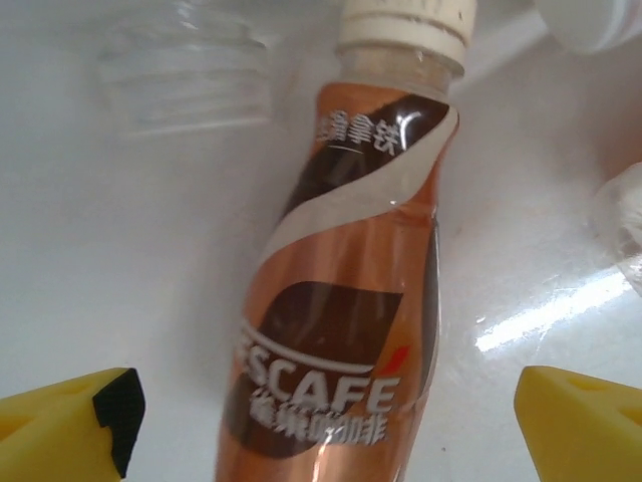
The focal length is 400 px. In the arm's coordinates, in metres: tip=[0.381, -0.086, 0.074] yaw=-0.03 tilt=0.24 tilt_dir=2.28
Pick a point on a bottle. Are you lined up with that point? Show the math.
Bottle: pixel (335, 351)
Where the gripper would land: (328, 387)
Error right in the picture ≈ 0.002 m
Error up in the picture ≈ 0.010 m
Picture right, in the arm's axes = (cos(yaw), sin(yaw)) = (cos(-0.03), sin(-0.03)) = (1.000, -0.030)
Picture up, in the arm's axes = (-sin(yaw), cos(yaw)) = (0.030, 1.000)
Move = error right · picture right + error up · picture up = 0.002 · (1.000, -0.030) + 0.010 · (0.030, 1.000) = (0.002, 0.010) m
Goal = tip + move = (0.381, -0.086) + (0.002, 0.010) = (0.383, -0.076) m
Distance to move = √(0.002² + 0.010²) = 0.010 m
Lined up (within 0.02 m)? 0.010 < 0.02, so yes
